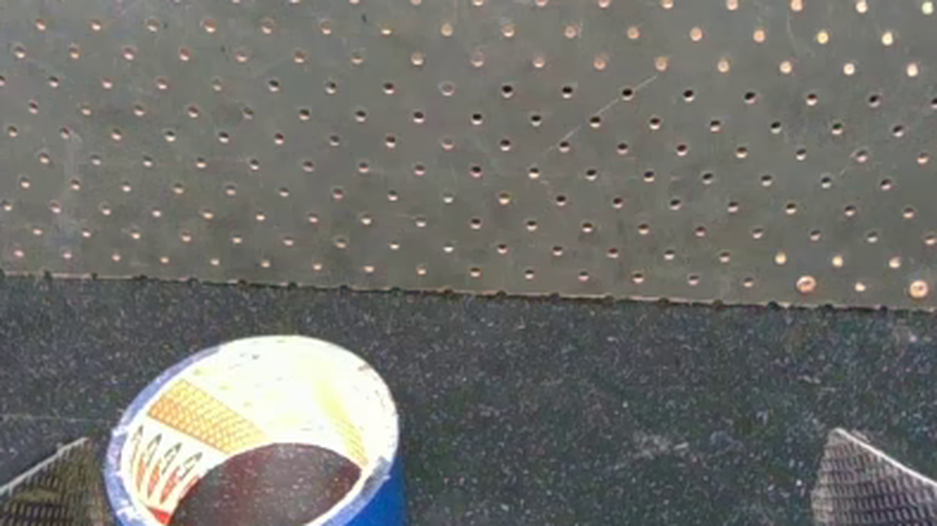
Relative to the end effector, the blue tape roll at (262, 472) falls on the left.
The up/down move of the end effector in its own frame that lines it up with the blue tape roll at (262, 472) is 0.151 m down.
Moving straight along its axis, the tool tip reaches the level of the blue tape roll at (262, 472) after 0.135 m.
